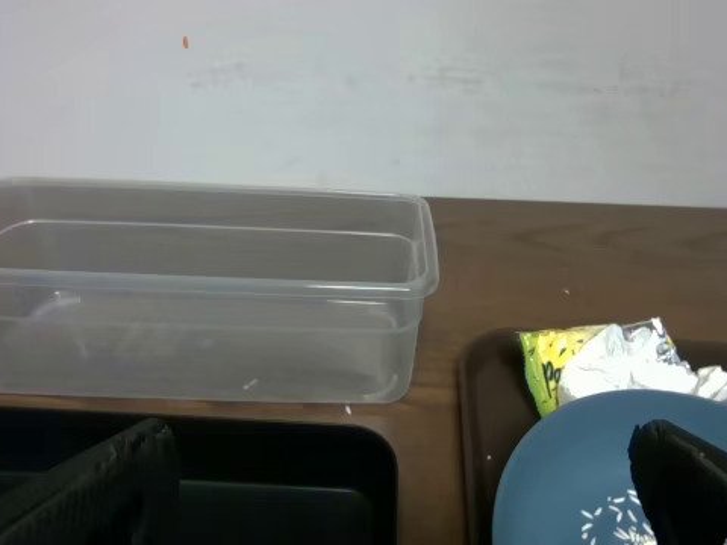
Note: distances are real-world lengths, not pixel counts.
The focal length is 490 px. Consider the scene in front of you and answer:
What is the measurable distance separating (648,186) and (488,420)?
458 millimetres

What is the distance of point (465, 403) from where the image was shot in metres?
0.315

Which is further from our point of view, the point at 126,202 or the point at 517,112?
the point at 517,112

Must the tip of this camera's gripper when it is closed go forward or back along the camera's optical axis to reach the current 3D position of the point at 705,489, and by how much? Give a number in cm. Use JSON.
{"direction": "back", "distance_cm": 2.4}

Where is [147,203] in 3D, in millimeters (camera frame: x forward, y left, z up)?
(382, 161, 52)

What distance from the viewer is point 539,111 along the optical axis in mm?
560

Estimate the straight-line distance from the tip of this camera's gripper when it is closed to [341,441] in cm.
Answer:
16.8

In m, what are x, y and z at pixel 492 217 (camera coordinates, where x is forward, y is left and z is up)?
(0.576, -0.155, 0.066)

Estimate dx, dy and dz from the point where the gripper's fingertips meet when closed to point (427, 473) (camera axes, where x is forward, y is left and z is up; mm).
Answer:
(184, -30, -81)

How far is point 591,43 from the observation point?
0.521 m

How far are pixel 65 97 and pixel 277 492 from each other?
20.65 inches

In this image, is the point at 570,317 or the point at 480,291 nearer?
the point at 570,317

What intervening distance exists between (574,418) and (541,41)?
1.429 ft

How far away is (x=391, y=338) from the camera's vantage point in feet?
0.943

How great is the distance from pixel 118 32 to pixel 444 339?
0.470 metres

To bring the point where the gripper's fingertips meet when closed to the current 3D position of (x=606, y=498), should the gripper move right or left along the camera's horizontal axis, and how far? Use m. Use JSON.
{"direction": "right", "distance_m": 0.123}

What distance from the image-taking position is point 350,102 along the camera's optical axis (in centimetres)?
56.4

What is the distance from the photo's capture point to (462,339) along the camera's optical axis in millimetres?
382

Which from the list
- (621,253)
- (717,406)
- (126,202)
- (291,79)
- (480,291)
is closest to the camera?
(717,406)

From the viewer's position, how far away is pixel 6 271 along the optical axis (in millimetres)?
270

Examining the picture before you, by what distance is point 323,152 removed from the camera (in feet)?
1.950

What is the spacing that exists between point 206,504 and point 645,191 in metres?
0.605

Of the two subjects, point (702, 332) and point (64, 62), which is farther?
point (64, 62)

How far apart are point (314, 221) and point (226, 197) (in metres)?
0.067

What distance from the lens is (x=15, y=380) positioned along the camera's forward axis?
1.079 ft

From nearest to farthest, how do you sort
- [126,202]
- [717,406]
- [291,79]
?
1. [717,406]
2. [126,202]
3. [291,79]

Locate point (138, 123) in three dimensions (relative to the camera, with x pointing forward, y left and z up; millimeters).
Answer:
(586, 257, 171)
